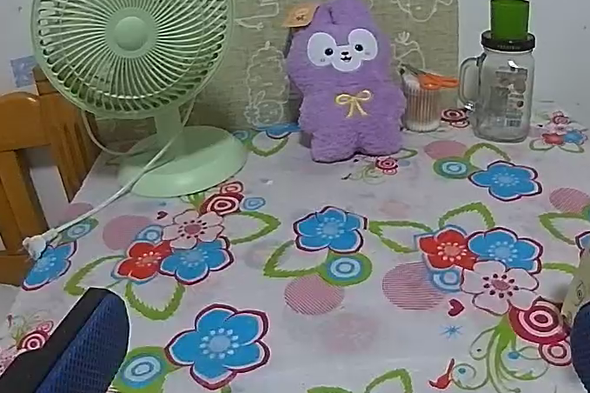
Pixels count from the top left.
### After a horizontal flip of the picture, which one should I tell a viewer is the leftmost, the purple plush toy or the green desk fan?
the purple plush toy

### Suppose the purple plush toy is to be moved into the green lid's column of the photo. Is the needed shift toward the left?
no

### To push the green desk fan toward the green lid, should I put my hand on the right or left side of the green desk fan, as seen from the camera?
left

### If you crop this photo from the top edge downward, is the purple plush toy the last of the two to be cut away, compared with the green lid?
yes

